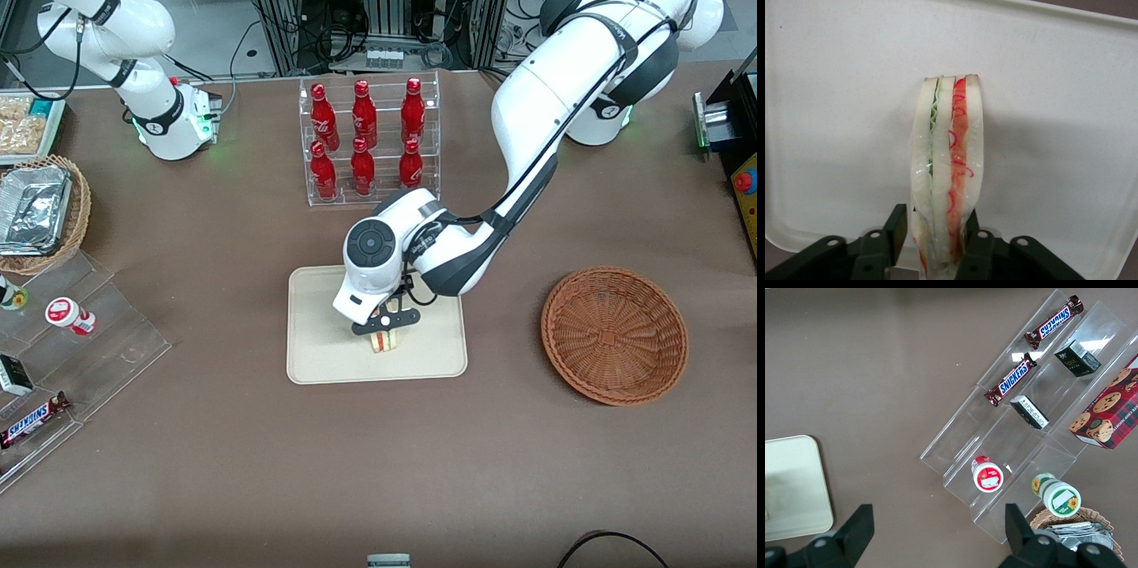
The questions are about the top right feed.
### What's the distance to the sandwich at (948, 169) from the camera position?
About 13.7 cm from the camera.

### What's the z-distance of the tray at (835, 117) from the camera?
Approximately 20.7 cm.

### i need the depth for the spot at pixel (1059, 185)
Its depth is about 21.9 cm.

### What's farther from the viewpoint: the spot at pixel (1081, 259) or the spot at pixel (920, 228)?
the spot at pixel (1081, 259)

